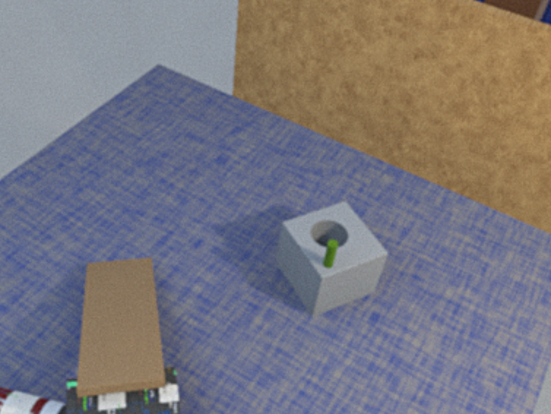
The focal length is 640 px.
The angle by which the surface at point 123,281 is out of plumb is 68 degrees.
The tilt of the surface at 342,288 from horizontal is 90 degrees.
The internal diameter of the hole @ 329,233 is 1.7 inches.
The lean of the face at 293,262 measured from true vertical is 0 degrees.
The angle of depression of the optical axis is 45 degrees.
